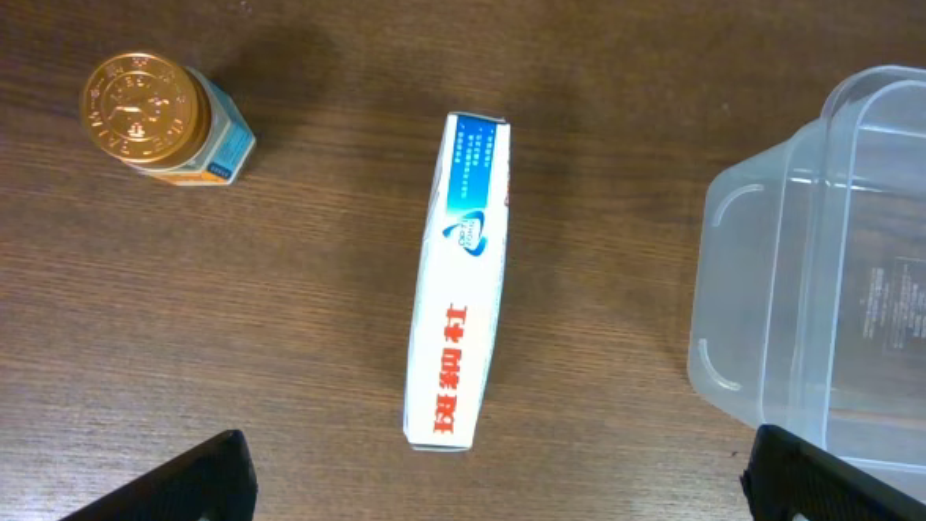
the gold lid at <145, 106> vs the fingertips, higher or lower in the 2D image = higher
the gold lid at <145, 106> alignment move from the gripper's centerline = 4.8 in left and 1.9 in up
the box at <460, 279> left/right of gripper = left
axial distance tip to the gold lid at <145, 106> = 4.3 in
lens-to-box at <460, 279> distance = 7.3 in
